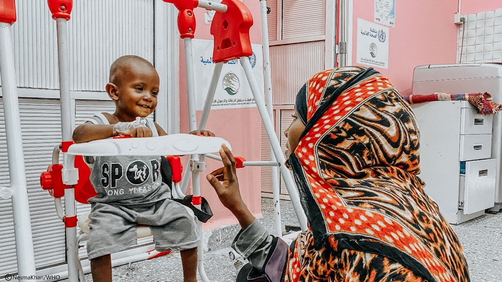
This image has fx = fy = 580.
- direct distance the gray shorts @ [126, 221]–pixel [426, 228]: 0.73 m.
- direct distance pixel [157, 58]–pixel [350, 166]: 1.07 m.
- pixel [157, 58]/pixel [98, 225] farther from lens: Pixel [157, 58].
